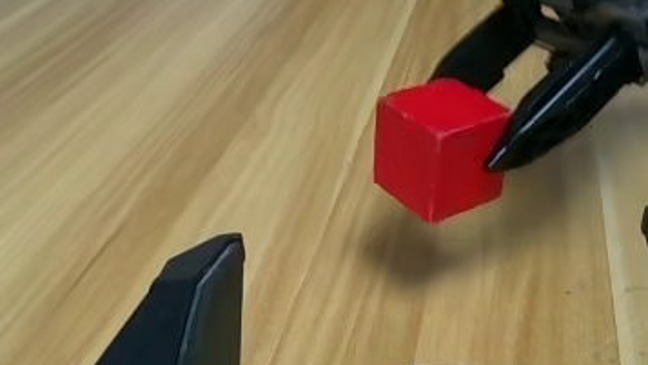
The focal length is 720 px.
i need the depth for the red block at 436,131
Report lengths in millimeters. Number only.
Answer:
266
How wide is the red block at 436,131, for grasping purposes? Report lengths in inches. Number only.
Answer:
1.8
